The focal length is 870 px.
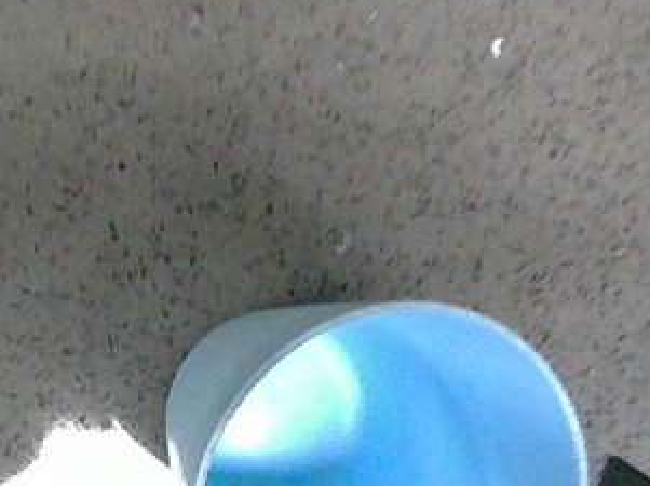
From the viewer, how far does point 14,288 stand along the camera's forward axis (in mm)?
203

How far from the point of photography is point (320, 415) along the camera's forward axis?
225 mm

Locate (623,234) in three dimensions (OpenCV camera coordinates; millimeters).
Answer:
(86, -2, 267)

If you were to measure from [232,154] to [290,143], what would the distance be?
0.016 metres

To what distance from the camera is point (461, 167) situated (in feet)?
0.809

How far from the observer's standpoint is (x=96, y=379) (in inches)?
8.26

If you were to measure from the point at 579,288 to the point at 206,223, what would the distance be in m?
0.112

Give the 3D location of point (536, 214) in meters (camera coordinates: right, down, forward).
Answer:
(0.059, -0.007, 0.255)

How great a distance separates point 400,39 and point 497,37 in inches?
1.15

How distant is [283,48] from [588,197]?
0.326 feet

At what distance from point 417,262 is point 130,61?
93mm

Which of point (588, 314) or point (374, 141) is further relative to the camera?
point (588, 314)

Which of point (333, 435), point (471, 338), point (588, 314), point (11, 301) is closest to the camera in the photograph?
point (471, 338)

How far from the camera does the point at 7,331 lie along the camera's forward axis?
202 millimetres

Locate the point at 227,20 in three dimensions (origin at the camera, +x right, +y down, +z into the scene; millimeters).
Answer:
(-25, -56, 223)

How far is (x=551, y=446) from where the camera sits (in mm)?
166

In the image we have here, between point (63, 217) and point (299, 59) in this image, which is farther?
point (299, 59)

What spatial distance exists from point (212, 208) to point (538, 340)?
0.336 ft

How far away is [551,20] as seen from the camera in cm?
25.8

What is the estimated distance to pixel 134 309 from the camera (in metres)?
0.214

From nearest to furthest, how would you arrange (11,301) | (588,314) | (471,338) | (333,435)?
(471,338), (11,301), (333,435), (588,314)

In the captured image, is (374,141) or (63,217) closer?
(63,217)

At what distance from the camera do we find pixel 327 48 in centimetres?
23.3
